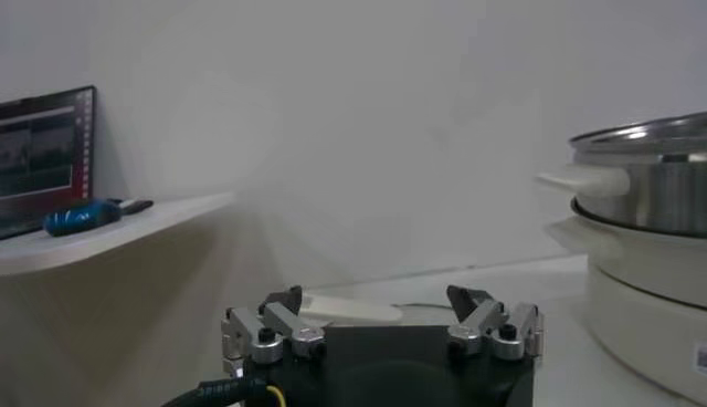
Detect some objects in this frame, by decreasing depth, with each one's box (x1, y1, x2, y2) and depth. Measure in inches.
- laptop: [0, 86, 96, 239], 26.9 in
- white plastic handle: [545, 217, 623, 260], 13.7 in
- white wall shelf: [0, 194, 234, 276], 12.8 in
- white plastic handle: [536, 164, 630, 198], 12.0 in
- white electric steamer pot: [538, 113, 707, 406], 11.4 in

